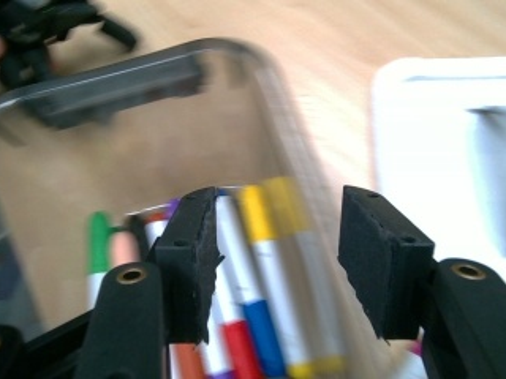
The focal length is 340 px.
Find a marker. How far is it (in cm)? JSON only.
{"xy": [237, 262], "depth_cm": 23.6}
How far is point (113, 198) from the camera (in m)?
0.277
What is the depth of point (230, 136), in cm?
24.6
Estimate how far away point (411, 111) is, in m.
0.287
